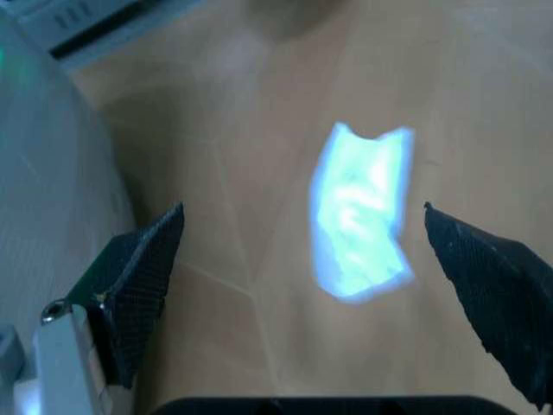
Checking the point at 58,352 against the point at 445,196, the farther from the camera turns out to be the point at 445,196.
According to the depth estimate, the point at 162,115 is 49.4 cm from the camera.
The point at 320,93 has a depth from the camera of 42.0 cm.
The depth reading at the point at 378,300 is 26.2 cm.
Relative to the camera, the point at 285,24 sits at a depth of 54.3 cm.
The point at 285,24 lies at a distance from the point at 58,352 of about 56.8 cm.
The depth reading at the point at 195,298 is 31.4 cm.
